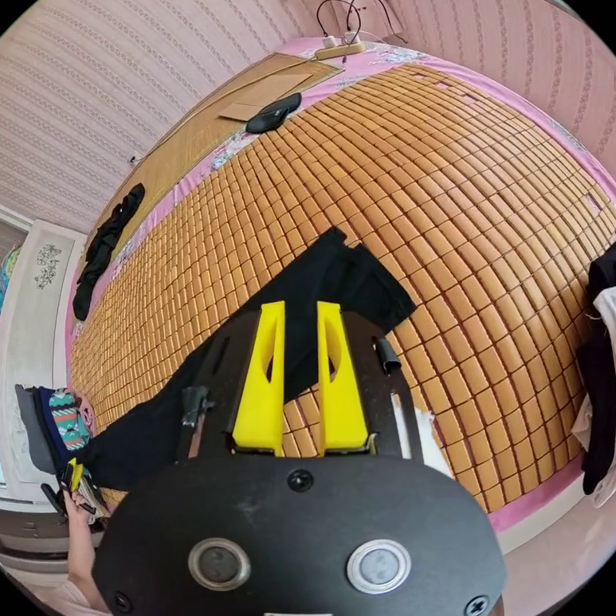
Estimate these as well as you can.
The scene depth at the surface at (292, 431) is 260 mm.
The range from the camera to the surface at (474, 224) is 226 mm.
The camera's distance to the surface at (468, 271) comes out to 219 mm.
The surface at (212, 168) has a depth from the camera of 512 mm.
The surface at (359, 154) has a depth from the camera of 322 mm.
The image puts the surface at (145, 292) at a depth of 493 mm.
